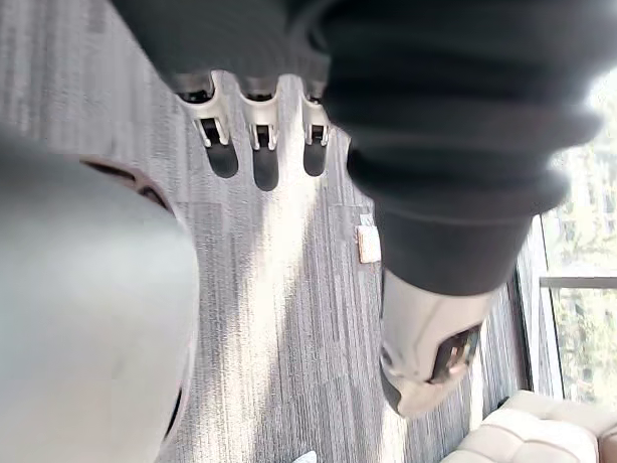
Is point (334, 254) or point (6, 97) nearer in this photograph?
point (6, 97)

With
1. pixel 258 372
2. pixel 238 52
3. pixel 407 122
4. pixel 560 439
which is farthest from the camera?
pixel 560 439

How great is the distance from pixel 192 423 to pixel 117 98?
2.065 ft

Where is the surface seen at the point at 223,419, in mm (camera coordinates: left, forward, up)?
(175, 618, -387)

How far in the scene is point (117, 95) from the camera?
579 millimetres

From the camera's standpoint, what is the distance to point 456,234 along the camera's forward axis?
6.9 centimetres

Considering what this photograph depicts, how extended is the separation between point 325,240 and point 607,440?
49.08 inches

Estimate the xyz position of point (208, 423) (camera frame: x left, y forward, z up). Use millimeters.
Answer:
(200, 597, -382)

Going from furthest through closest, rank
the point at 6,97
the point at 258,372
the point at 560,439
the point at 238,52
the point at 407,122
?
the point at 560,439 > the point at 258,372 > the point at 6,97 > the point at 238,52 > the point at 407,122

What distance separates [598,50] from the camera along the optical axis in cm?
7.5

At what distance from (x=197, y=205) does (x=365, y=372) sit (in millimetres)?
665

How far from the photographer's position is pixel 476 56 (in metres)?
0.056

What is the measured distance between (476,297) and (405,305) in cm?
4.2

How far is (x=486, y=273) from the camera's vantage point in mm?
86

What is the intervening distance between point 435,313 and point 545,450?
1.356 m

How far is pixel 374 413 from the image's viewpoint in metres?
0.887

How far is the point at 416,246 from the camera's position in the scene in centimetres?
8.2

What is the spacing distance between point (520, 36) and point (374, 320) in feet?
3.074

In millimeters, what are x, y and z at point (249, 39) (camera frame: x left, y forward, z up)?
(20, 106, 65)

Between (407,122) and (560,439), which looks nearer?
(407,122)

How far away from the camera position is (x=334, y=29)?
3.40 inches

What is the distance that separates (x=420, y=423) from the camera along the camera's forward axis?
3.292 ft

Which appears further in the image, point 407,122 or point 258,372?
point 258,372
